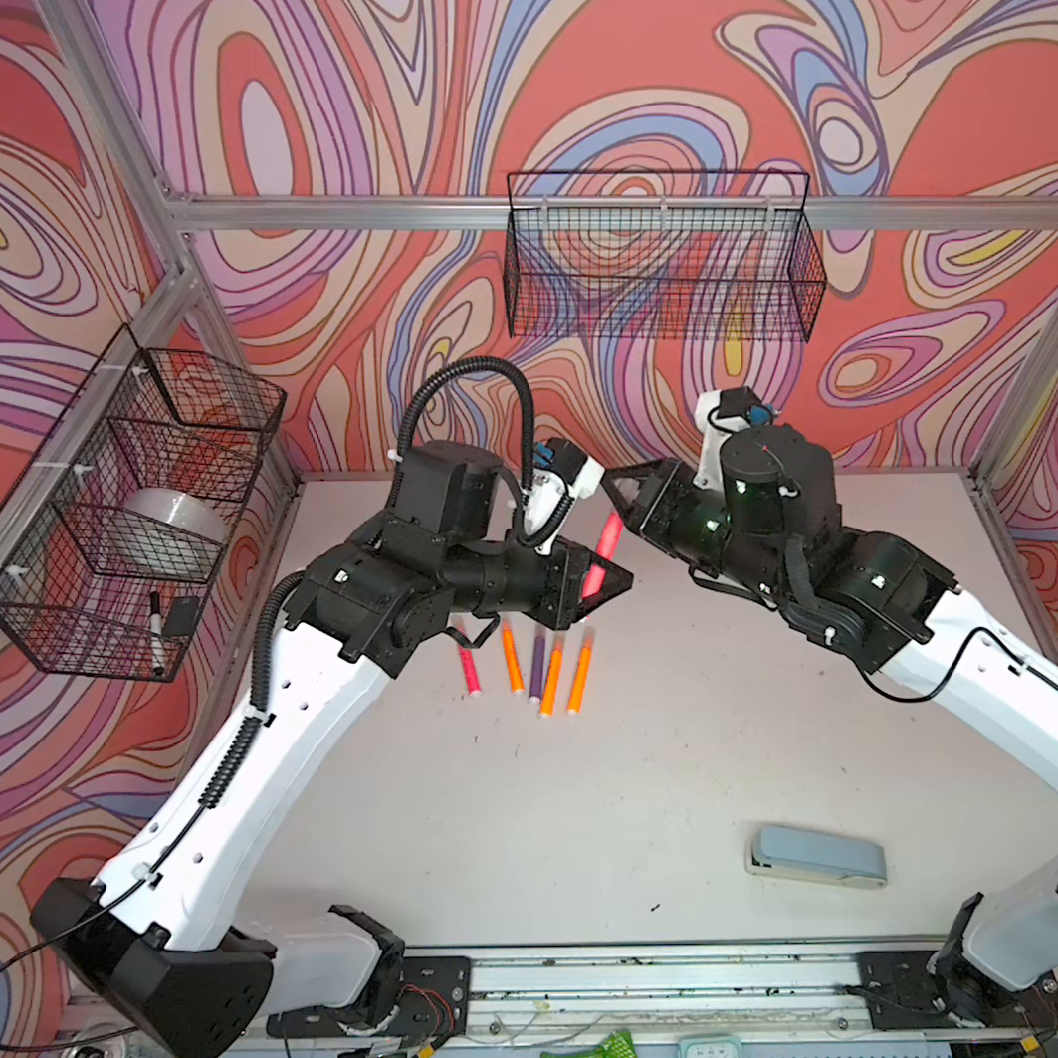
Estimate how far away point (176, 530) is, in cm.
71.2
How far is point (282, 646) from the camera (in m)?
0.446
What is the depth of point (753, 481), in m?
0.463
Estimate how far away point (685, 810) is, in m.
0.874
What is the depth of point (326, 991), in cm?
58.9
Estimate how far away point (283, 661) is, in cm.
44.1
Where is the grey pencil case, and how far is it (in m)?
(811, 854), 0.799 m
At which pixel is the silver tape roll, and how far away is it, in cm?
(173, 531), 71.3 cm
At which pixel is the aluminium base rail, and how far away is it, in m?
(803, 1019), 0.734 m
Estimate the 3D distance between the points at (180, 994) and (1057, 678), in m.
0.523
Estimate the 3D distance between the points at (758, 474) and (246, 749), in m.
0.343
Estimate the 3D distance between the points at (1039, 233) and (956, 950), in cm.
89.3
